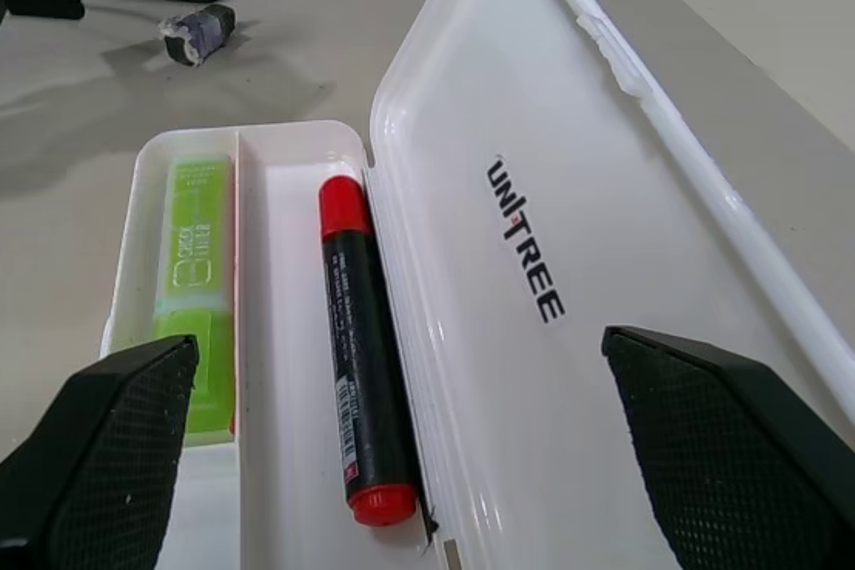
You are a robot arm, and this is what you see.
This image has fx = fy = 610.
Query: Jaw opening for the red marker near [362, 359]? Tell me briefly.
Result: The width of the red marker near [362, 359] is 1.9 centimetres.
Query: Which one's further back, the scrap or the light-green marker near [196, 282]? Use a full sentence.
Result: Depth comparison of the scrap and the light-green marker near [196, 282]: the farther is the scrap.
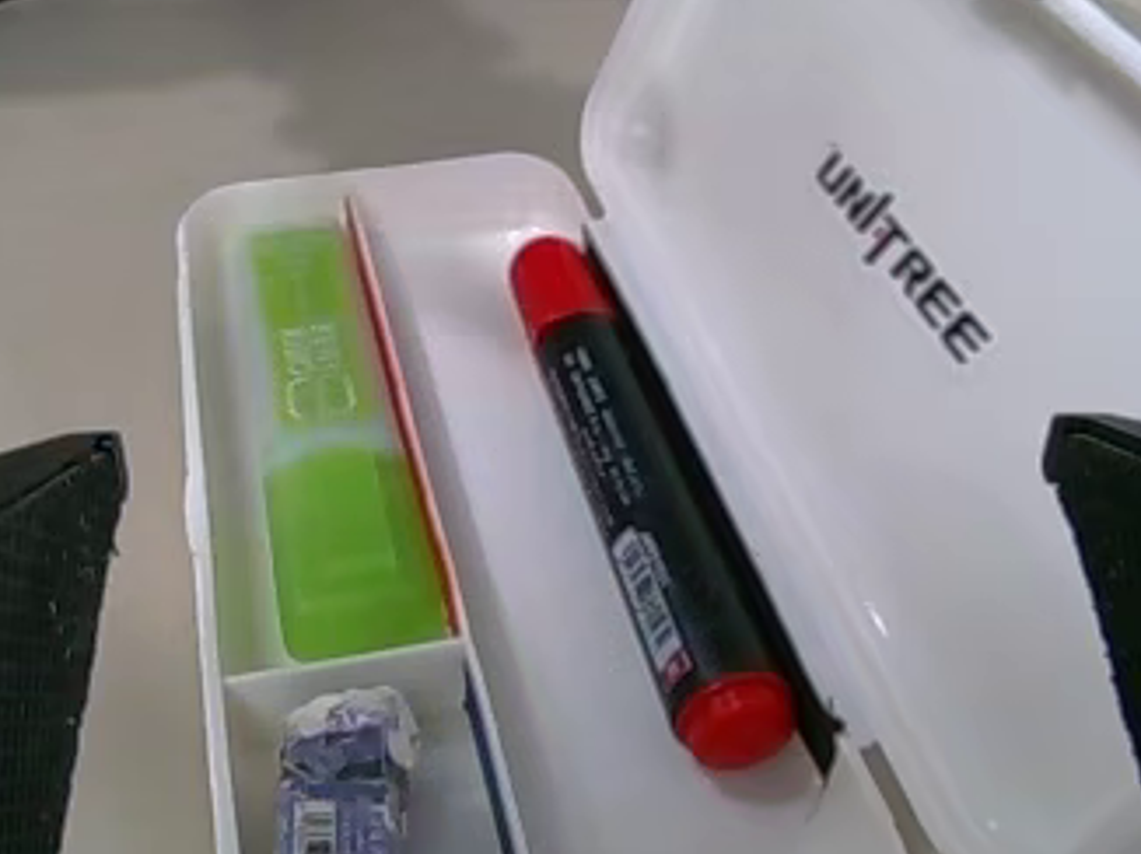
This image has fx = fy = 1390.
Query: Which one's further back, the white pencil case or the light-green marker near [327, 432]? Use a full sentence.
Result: Depth comparison of the white pencil case and the light-green marker near [327, 432]: the farther is the light-green marker.
